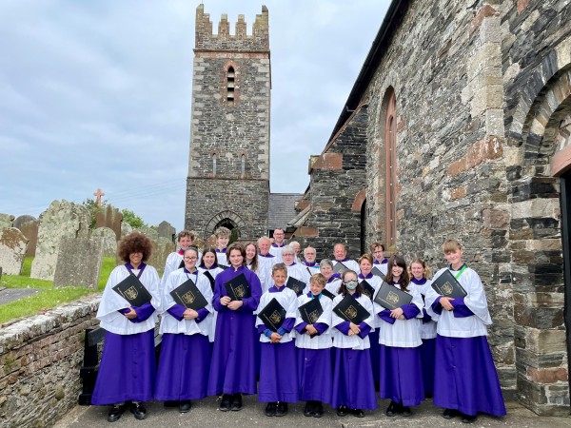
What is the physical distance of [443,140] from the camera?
624 centimetres

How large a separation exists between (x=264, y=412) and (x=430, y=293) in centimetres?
231

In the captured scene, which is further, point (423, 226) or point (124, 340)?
point (423, 226)

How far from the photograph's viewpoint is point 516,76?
15.6 feet

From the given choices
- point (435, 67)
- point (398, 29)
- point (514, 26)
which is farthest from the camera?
point (398, 29)

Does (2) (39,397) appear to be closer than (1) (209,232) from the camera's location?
Yes

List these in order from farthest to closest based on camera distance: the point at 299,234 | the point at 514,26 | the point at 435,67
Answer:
the point at 299,234 > the point at 435,67 > the point at 514,26

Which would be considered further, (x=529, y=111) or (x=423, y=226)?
(x=423, y=226)

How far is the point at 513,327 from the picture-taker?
15.5ft

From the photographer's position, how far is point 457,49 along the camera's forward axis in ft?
19.1

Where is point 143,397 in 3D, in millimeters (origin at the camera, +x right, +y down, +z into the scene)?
(-1522, 1960, 4410)

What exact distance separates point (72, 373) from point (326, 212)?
26.5ft

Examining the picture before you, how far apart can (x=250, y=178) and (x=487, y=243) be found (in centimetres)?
1883

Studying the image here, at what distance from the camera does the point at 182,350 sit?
4.66 metres

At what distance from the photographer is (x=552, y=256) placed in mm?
4465

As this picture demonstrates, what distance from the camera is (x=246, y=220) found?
74.8 feet

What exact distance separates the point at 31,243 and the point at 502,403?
45.6 feet

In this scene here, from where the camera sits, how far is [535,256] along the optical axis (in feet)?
14.7

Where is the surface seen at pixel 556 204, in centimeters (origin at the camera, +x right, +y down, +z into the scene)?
(296, -10, 451)

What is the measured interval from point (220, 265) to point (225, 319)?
1.09 metres

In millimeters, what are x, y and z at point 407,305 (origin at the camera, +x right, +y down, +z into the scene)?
(1371, 1030, 4621)

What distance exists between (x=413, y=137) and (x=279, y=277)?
14.0ft

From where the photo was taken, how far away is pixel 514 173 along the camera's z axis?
4777 mm
